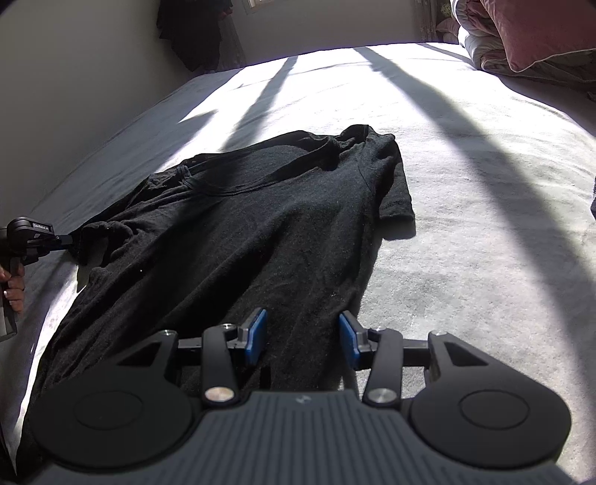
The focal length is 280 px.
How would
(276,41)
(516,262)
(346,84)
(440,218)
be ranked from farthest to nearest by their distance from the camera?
(276,41) → (346,84) → (440,218) → (516,262)

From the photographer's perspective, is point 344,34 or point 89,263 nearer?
point 89,263

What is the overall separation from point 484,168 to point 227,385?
0.302 metres

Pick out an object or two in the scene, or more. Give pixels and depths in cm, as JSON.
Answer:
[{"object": "pale bed", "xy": [466, 224], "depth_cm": 19.7}, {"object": "black T-shirt", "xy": [261, 224], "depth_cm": 24.9}]

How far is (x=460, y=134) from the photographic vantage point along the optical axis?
0.964ft

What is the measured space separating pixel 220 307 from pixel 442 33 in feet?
7.263

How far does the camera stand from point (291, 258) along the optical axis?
0.207 m

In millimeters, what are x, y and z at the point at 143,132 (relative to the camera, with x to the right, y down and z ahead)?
(-543, -396, 778)

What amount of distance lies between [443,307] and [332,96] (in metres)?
0.484

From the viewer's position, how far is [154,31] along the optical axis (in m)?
1.529

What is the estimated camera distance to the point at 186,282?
221 mm

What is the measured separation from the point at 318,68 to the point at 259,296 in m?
0.843

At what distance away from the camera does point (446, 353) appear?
2.74 inches

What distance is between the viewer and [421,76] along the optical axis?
1.671ft

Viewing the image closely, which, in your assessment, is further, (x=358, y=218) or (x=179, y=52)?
(x=179, y=52)

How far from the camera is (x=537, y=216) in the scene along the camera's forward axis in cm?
17.8

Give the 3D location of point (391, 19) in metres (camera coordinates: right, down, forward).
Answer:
(0.714, -1.807, 1.547)

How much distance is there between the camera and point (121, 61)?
1351mm
